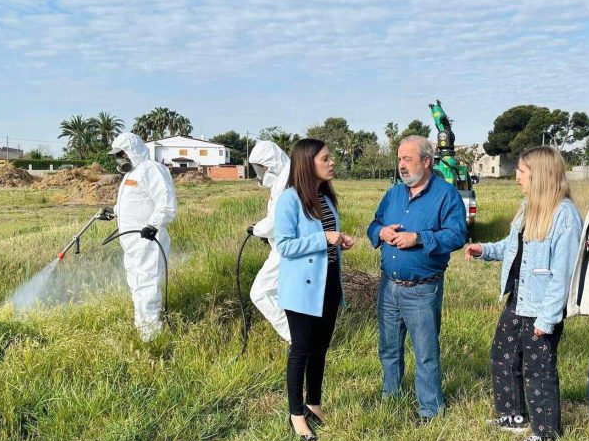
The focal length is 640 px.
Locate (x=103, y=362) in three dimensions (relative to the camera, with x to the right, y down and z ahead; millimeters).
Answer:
(-1353, 1006, 4514)

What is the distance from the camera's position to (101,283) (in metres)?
6.85

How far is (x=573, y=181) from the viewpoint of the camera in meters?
19.2

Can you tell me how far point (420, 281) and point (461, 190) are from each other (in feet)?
36.8

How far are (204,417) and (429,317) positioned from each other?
1509 mm

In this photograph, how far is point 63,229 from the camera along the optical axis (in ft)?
41.6

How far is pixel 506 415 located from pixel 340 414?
1013 mm

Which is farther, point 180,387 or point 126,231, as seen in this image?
point 126,231

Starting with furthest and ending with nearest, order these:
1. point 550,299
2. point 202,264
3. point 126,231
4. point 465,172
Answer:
point 465,172 > point 202,264 > point 126,231 > point 550,299

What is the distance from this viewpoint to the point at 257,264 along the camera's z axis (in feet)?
22.8

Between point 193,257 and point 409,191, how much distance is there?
4218 millimetres

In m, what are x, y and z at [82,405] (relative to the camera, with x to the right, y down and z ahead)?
(-1.30, 1.13, 3.90)

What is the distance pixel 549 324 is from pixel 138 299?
3255 mm

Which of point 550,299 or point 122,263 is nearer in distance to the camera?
point 550,299

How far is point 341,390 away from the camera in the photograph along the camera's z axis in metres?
4.34

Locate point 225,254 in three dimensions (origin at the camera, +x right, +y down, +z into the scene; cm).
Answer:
(-75, 37, 693)

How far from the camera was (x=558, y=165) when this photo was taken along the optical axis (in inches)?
140

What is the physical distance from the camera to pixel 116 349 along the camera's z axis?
4.69 metres

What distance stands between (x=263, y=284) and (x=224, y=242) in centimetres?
310

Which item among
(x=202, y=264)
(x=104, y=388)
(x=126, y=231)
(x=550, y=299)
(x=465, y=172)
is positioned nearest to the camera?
(x=550, y=299)

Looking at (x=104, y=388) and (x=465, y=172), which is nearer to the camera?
(x=104, y=388)

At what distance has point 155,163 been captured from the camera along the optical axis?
221 inches

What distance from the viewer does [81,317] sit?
17.6 feet
